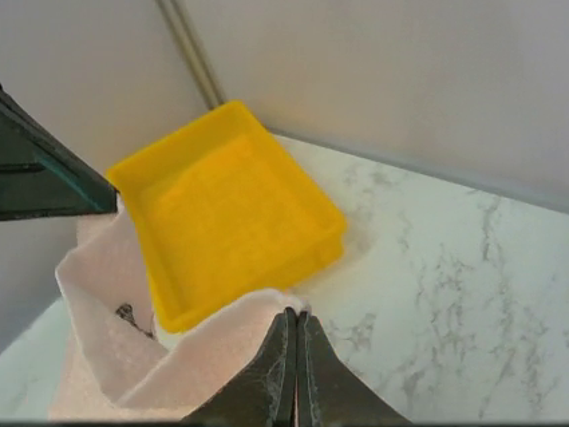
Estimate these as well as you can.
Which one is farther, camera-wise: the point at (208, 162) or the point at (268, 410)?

point at (208, 162)

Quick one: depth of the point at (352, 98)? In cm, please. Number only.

72.5

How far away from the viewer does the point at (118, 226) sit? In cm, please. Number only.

25.3

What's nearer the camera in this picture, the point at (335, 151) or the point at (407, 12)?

point at (407, 12)

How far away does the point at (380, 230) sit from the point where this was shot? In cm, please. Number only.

66.7

